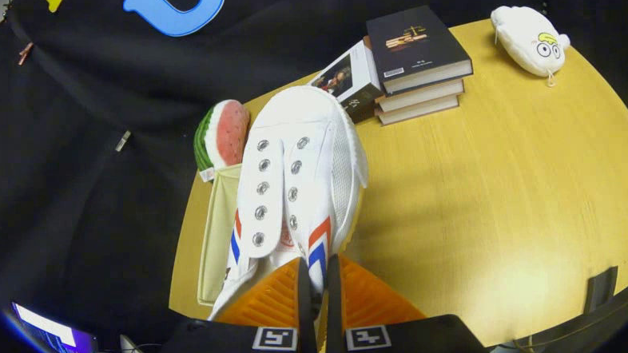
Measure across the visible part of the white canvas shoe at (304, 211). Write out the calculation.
Real size ≈ 7.0 cm
Edges: (237, 198), (354, 222)
Apparent size = √((354 − 237)² + (222 − 198)²) = 119 px
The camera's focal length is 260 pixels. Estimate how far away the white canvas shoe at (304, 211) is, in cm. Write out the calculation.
Distance from the camera = focal length × real size ÷ apparent size = 260 × 7.0 ÷ 119 = 15.3 cm
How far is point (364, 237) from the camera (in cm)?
41.9
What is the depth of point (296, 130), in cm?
15.6
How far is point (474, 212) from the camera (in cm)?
34.5
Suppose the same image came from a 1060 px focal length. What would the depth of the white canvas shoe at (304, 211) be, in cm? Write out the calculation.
Distance from the camera = focal length × real size ÷ apparent size = 1060 × 7.0 ÷ 119 = 62.4 cm
